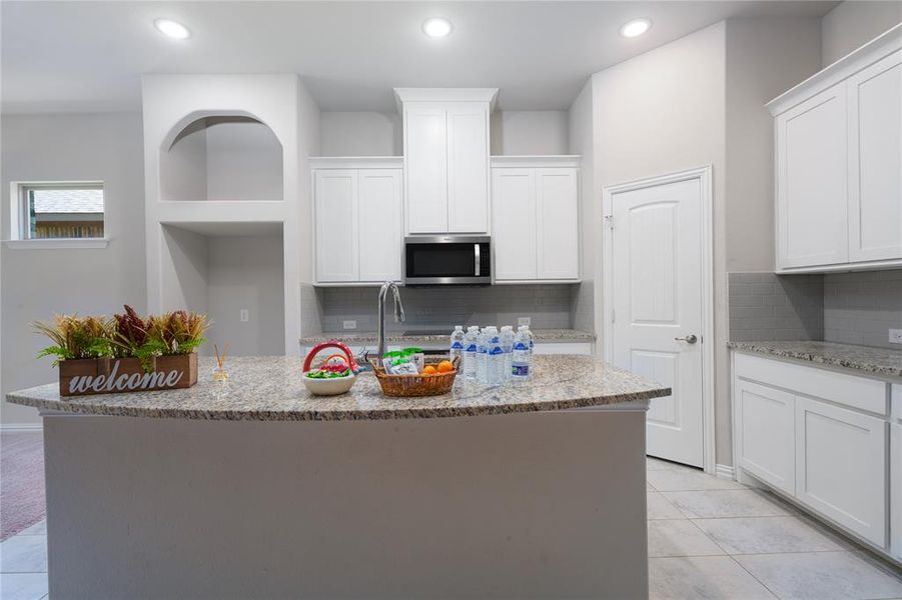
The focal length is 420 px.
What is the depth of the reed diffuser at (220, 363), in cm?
173.4
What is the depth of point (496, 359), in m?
1.521
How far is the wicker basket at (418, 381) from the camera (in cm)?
136.3
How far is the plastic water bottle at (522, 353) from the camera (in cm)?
150.0
